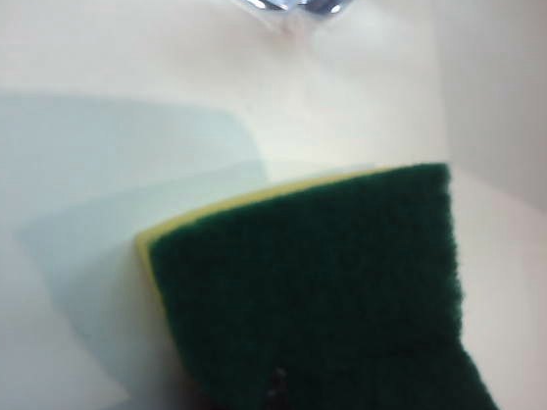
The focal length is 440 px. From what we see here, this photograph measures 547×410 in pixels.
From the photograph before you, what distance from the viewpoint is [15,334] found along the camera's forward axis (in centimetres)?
8.1

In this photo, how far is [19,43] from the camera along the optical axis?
0.288ft

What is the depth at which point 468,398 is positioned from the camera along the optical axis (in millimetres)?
92

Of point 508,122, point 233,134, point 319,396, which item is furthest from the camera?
point 508,122

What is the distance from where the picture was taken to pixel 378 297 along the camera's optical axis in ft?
0.303

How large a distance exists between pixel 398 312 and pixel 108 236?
0.204 ft

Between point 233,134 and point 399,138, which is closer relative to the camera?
point 233,134

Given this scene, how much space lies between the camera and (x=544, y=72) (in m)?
0.174

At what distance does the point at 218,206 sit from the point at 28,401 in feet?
0.167

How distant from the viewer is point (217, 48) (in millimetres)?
109

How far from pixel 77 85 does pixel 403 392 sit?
3.57 inches

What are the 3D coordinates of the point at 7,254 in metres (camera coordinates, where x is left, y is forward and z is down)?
(0.047, 0.082, 0.009)

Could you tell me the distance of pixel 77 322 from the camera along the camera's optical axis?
0.280 ft

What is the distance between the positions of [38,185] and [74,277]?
0.018 m

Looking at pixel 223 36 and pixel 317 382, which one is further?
pixel 223 36

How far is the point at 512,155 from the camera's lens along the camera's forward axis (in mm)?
156

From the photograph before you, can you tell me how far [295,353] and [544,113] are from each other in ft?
0.483

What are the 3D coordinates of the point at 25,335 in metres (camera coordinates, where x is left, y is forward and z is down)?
(0.044, 0.081, 0.023)

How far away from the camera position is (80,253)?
88 millimetres

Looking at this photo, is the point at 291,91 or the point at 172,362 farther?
the point at 291,91

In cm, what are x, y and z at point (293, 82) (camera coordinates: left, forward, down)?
(-0.5, 11.8, -3.2)

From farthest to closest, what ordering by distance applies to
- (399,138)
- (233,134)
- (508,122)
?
(508,122)
(399,138)
(233,134)

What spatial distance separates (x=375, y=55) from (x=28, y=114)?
9.4cm
